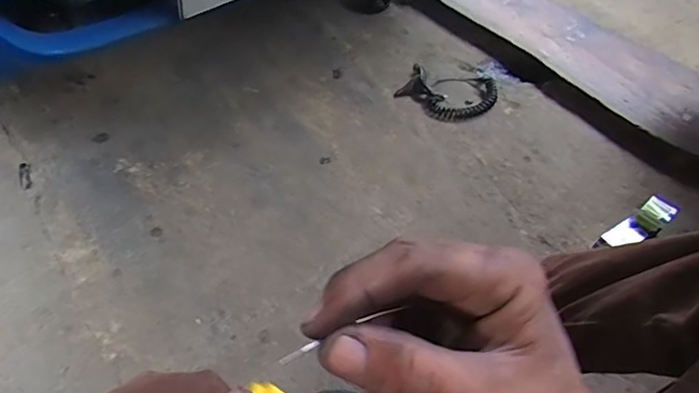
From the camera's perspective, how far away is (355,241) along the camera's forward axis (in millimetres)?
988

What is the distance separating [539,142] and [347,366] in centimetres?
109.1

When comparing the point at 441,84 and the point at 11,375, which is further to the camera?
the point at 441,84

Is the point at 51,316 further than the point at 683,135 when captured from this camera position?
No

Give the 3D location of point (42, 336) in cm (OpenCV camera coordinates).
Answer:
(-51.2, 23.4, 82.8)

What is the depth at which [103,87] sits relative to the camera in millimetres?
1209

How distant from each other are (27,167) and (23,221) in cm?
14.7

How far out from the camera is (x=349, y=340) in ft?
0.58

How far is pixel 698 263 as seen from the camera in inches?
20.86

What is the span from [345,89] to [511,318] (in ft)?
3.48

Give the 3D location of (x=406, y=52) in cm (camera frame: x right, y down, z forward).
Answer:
(15.3, -38.7, 136.1)

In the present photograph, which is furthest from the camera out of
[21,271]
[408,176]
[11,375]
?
[408,176]

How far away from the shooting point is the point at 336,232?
0.99 meters

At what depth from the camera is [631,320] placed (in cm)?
55.7

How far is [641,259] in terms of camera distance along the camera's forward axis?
607mm

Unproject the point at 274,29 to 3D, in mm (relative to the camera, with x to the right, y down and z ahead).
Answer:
(-200, -446, 1342)

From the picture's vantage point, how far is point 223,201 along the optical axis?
102.0 cm

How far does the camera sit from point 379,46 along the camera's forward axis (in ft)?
4.52

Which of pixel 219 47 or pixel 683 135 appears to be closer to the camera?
pixel 683 135

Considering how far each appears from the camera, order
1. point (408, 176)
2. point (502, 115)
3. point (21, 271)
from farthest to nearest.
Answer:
point (502, 115) → point (408, 176) → point (21, 271)

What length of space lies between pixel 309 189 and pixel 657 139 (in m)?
0.79

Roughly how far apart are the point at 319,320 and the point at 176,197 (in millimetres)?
898

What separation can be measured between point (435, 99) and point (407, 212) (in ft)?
1.10
